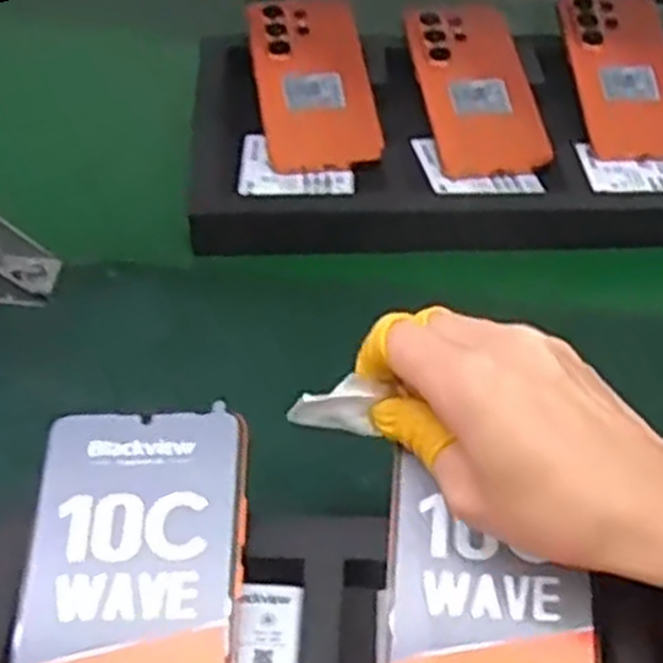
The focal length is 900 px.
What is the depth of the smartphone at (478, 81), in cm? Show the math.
Edge pixels: (454, 5), (501, 175)
Actual span parallel to the image plane ≈ 12.6 cm
Apparent span = √((501 - 454)² + (175 - 5)²) = 176 px
Depth = focal length · actual span / apparent span = 900 · 12.6 / 176 = 64.4 cm
